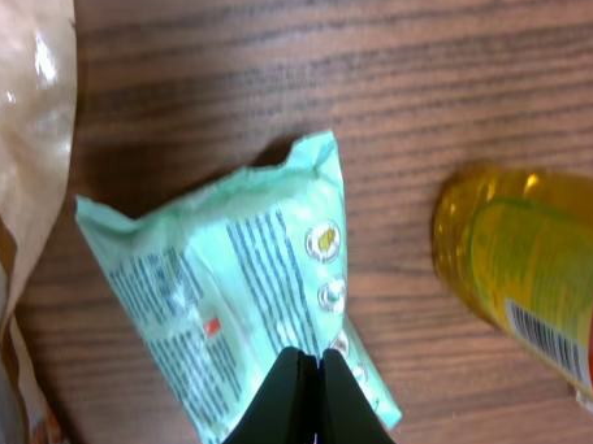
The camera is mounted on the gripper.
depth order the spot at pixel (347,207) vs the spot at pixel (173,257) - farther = spot at pixel (347,207)
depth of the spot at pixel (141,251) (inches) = 4.9
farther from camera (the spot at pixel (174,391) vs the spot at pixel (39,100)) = spot at pixel (174,391)
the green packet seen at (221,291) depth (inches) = 5.1
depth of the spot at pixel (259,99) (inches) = 5.7
